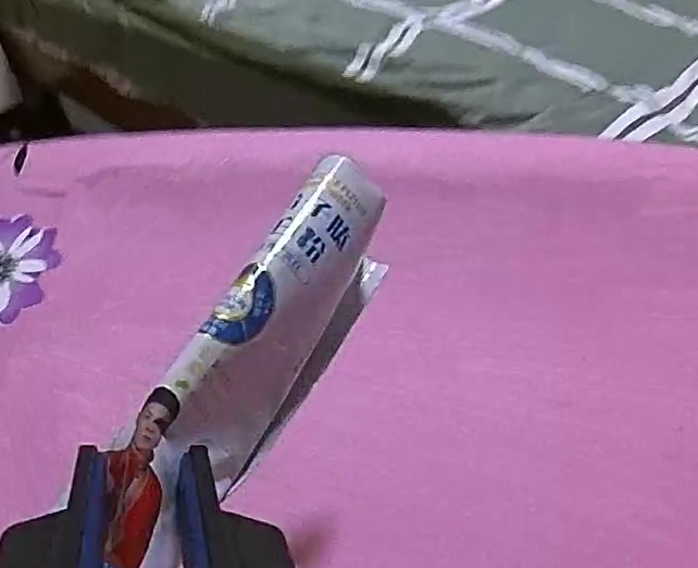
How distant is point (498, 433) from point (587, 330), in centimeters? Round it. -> Somewhere around 6cm.
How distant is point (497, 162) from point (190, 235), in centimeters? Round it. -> Somewhere around 15cm.
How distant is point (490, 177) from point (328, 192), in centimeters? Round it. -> Somewhere around 18cm.
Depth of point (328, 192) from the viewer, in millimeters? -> It's about 135mm away.
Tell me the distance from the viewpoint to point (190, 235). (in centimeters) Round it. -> Maybe 29cm.
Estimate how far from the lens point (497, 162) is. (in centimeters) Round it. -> Point (497, 162) sits about 30cm away.
